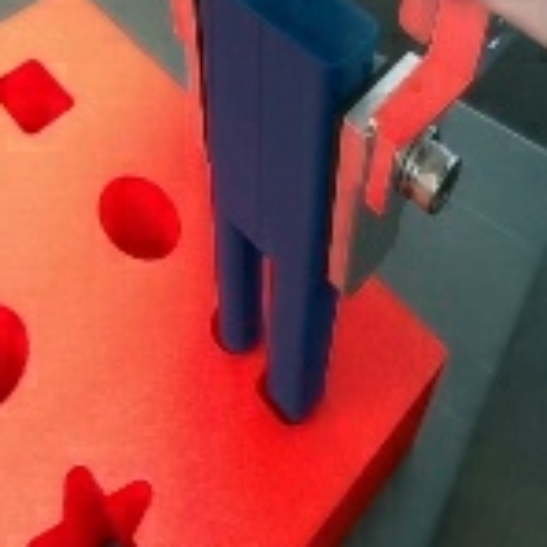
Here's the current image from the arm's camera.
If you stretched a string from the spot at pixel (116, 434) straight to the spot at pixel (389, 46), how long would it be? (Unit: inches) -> About 9.7 in, straight-line.
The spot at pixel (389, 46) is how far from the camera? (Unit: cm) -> About 34.3 cm.
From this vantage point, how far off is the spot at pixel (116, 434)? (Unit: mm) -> It's about 177 mm away.
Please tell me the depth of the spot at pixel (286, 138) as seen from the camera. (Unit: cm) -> About 12.4 cm from the camera.
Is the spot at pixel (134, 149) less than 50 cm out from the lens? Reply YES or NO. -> YES
